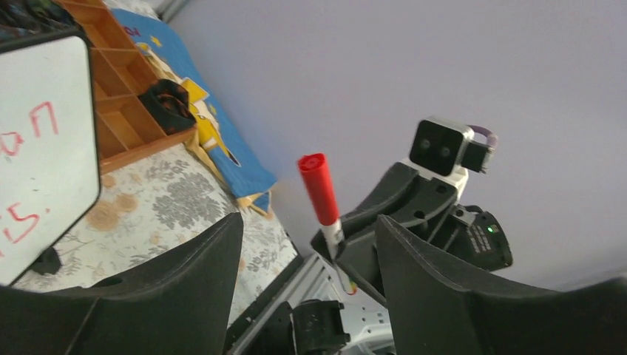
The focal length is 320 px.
How far should the jaws open to grab the red cap at (312, 163)? Reply in plain English.
roughly 1.0 centimeters
What distance is the glossy whiteboard at (49, 155) from the camera at? Reply in plain English.
I'd estimate 28.7 centimeters.
Need depth of the red cap at (312, 163) from the camera. Reply in plain English.
Close to 12.8 centimeters.
